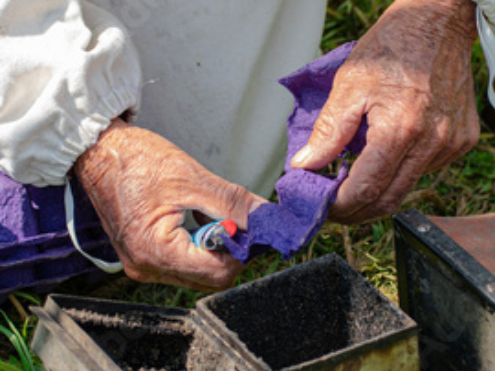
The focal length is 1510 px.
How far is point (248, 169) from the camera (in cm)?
129.6
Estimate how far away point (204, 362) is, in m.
0.957
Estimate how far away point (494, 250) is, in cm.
98.9
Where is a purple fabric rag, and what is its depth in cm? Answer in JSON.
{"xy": [297, 182], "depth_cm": 102.9}
